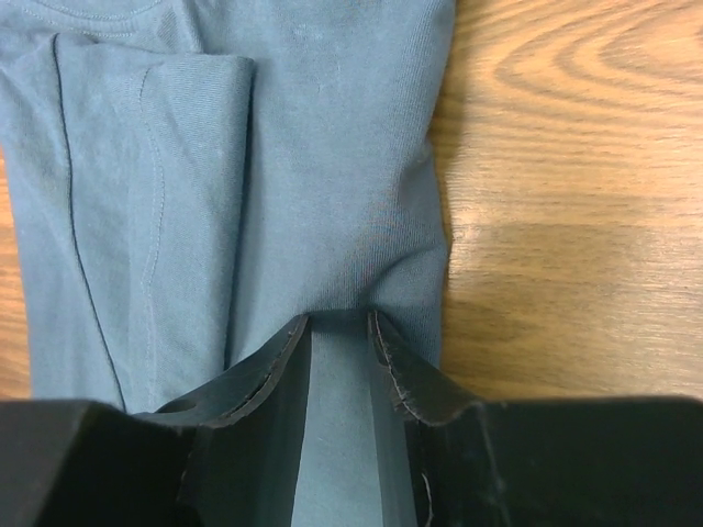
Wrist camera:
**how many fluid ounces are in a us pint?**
16 fluid ounces

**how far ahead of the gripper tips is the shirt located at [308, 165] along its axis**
1.7 inches

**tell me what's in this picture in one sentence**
a dark two-fingered gripper is reaching over a partly folded blue-grey garment lying on a wood-grain surface.

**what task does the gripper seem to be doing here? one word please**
folding

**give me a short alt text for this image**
gripper fingers over a blue-grey garment on a wooden surface.

